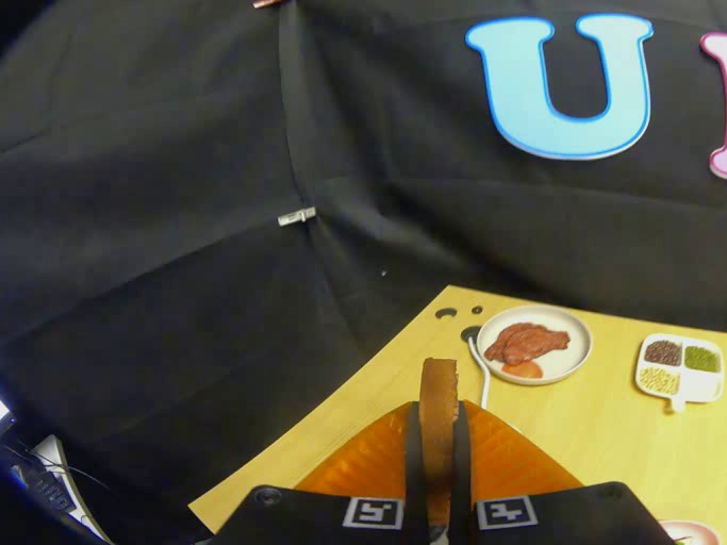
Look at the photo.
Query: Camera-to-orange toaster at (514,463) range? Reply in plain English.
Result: 8.8 centimetres.
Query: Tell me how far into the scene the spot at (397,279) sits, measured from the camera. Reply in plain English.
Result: Looks like 94.8 centimetres.
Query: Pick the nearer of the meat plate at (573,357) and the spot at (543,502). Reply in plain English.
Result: The spot at (543,502) is in front.
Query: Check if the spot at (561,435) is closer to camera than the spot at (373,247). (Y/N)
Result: Y.
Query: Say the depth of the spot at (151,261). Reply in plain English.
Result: Close to 63.7 centimetres.
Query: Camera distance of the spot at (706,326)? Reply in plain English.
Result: 43.1 centimetres, roughly.
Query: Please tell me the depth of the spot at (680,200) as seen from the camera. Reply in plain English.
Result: Estimated at 38.6 centimetres.
